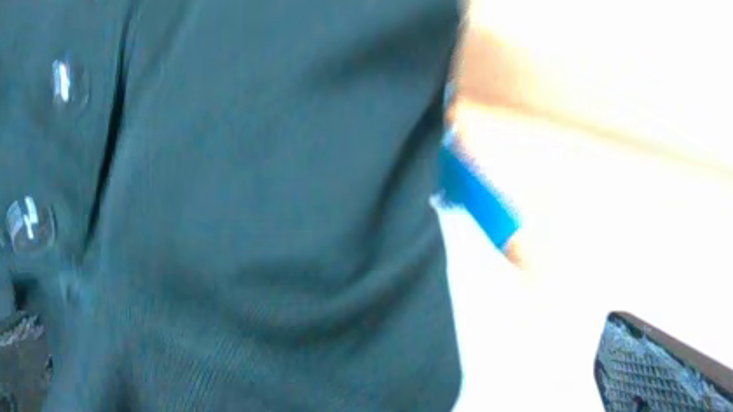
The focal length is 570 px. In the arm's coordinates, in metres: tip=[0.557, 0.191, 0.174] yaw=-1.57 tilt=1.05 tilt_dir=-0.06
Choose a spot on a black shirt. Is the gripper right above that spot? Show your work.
Black shirt: pixel (224, 208)
Going straight down, the gripper lands at: (302, 384)
Error right in the picture ≈ -0.021 m
Error up in the picture ≈ 0.036 m
Picture right, in the arm's axes = (cos(yaw), sin(yaw)) = (cos(-1.57), sin(-1.57)) = (0.001, -1.000)
Picture up, in the arm's axes = (-sin(yaw), cos(yaw)) = (1.000, 0.001)
Move = error right × picture right + error up × picture up = -0.021 × (0.001, -1.000) + 0.036 × (1.000, 0.001) = (0.036, 0.021) m
New position = tip + move = (0.557, 0.191) + (0.036, 0.021) = (0.593, 0.212) m
Length of the move = √(0.036² + 0.021²) = 0.042 m
Lined up (within 0.02 m)? 0.042 ≥ 0.02, so no
